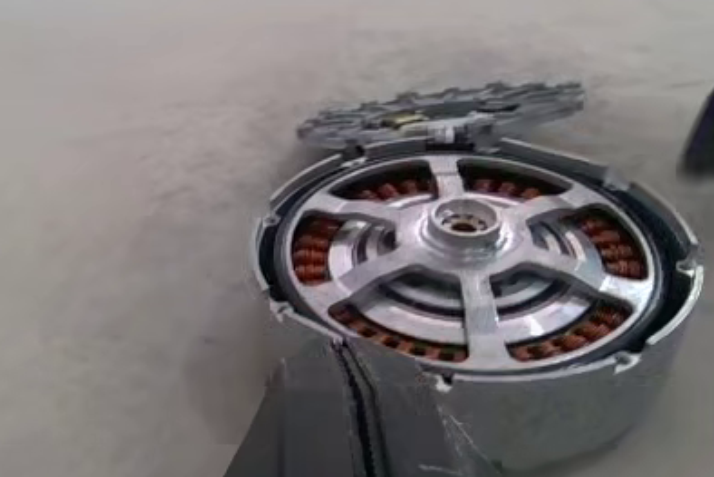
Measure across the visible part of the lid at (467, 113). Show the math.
Physical span ≈ 9.3 cm
Edges: (297, 129), (582, 103)
Span in pixels = √((582 − 297)² + (129 − 103)²) = 286 px
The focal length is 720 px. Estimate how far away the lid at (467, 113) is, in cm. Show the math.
Distance from the camera = focal length × physical span ÷ span in pixels = 720 × 9.3 ÷ 286 = 23.4 cm
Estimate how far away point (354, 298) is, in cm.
13.8
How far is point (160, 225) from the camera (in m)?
0.203
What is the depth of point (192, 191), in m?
0.217
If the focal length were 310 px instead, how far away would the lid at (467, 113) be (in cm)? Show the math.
Distance from the camera = focal length × physical span ÷ span in pixels = 310 × 9.3 ÷ 286 = 10.1 cm
